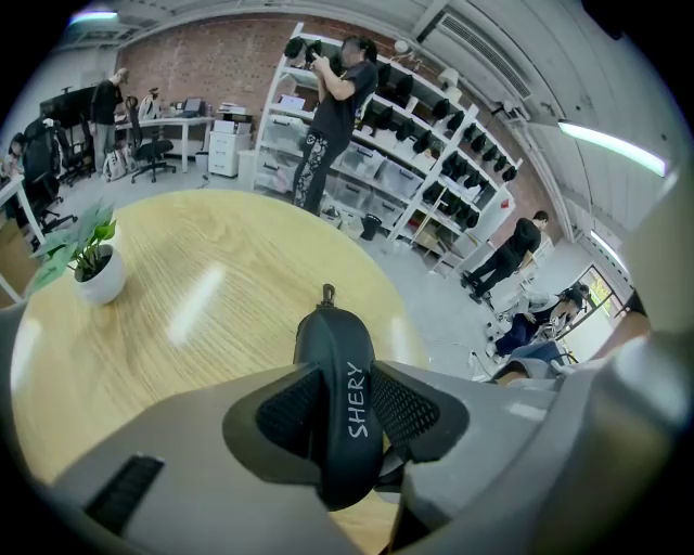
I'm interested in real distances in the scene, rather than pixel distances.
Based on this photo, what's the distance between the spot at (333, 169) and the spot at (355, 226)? Around 72.1 cm.
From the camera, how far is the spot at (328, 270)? Its depth is about 25.1 cm.
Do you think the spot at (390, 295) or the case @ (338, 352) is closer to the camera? The case @ (338, 352) is closer to the camera.
